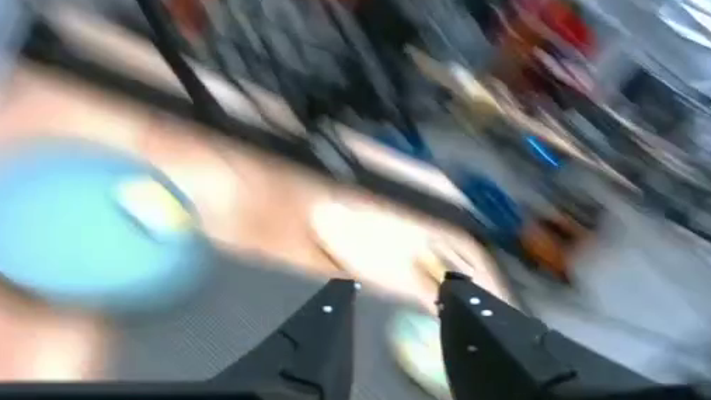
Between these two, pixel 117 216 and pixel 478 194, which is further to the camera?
pixel 478 194

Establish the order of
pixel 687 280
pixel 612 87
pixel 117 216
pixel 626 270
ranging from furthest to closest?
pixel 612 87 → pixel 626 270 → pixel 687 280 → pixel 117 216

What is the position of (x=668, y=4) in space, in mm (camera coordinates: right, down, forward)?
(1925, -1200, 2816)

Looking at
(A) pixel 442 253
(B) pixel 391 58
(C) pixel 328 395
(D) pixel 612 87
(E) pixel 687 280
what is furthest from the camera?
(D) pixel 612 87

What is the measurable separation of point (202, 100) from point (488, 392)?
58.5 cm

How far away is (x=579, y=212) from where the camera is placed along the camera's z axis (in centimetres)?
285.5

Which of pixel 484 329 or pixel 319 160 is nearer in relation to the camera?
pixel 484 329

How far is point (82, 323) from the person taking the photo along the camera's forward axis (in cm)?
32.3

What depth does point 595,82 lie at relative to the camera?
3.08 m

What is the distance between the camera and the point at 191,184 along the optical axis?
505 mm

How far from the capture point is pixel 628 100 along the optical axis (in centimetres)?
299.1

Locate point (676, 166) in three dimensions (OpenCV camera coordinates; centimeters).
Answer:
(201.1, -21.0, 284.2)

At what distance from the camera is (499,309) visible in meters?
0.08

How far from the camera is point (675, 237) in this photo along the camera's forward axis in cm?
269.9

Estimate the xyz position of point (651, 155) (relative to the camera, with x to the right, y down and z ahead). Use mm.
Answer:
(1898, -287, 2915)

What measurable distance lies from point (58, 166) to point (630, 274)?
311.2cm

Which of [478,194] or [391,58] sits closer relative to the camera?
[391,58]

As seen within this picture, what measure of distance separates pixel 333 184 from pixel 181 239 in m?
0.30

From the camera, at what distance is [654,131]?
291.8 centimetres

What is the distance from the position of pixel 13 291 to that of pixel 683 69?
137.41 inches

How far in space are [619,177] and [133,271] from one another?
3.28 metres

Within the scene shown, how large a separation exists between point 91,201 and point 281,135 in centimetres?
30.0

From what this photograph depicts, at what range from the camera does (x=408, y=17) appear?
485 mm
